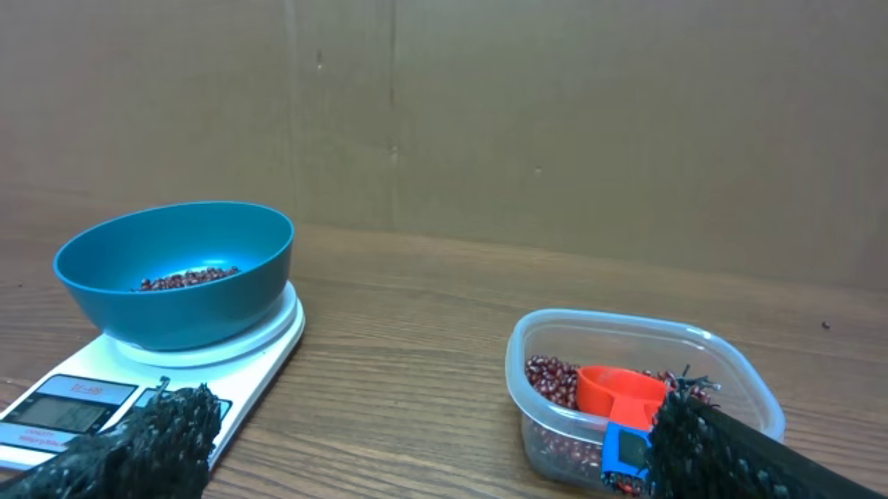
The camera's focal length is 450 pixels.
Report the distance the white scale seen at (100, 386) lies ahead of the fingertips along the gripper's heading. Answer: approx. 175 millimeters
How far should you strafe to line up with the container seen at (593, 338)? Answer: 115 millimeters to the right
depth from camera for the container seen at (593, 338) Answer: approx. 342 millimeters
Where's the bowl seen at (171, 240) relative to the claw, left or right? Answer: left
Side of the white scale with respect to the end effector: left or right? Answer: left
Fingertips to the orange scoop, what's the distance? Answer: approx. 200 millimeters
